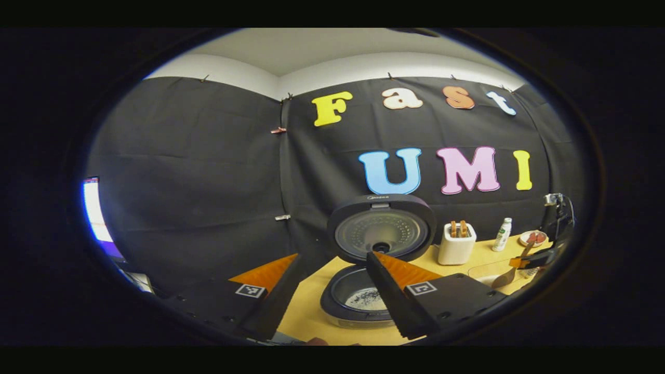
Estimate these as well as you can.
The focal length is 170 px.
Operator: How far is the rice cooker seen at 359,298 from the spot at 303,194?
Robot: Just about 82.7 centimeters.
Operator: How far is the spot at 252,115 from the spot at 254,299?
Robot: Just about 115.1 centimeters.
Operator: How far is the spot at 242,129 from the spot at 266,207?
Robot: Just about 57.5 centimeters.
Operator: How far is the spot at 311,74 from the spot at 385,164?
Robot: Just about 118.7 centimeters.
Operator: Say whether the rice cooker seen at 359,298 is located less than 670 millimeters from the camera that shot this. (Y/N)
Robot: Y
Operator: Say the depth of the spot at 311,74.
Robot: 116.0 centimeters, roughly.
